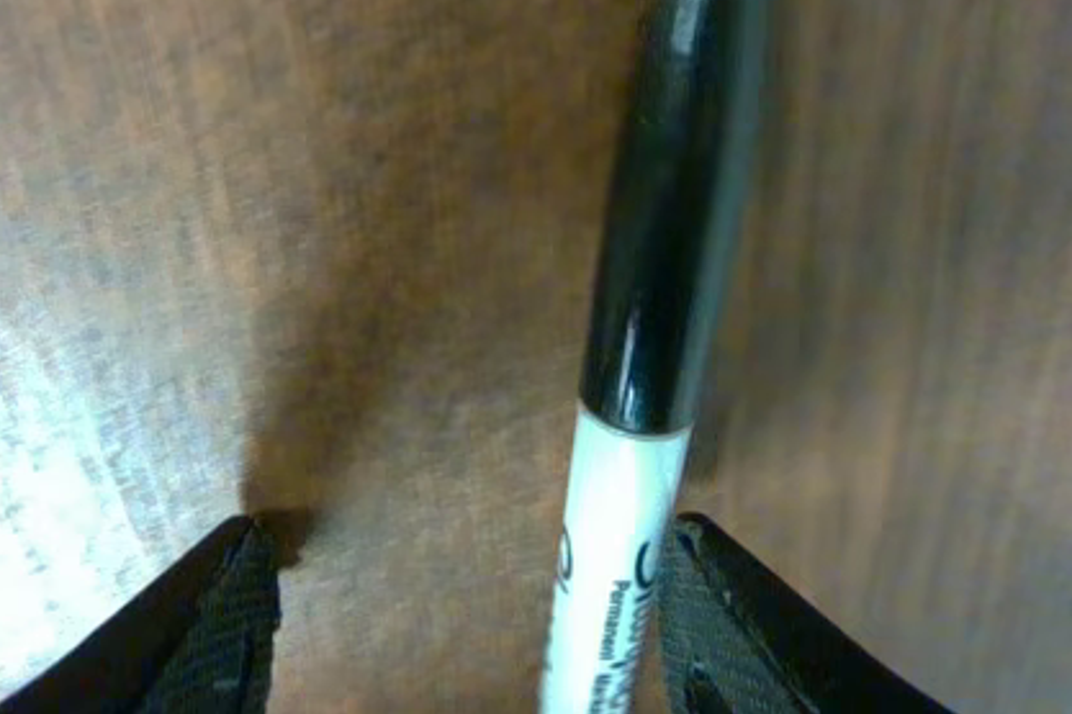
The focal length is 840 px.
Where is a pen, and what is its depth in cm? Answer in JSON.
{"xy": [690, 127], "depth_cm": 8.0}
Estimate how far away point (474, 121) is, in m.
0.087
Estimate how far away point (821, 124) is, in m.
0.093
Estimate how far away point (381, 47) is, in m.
0.082
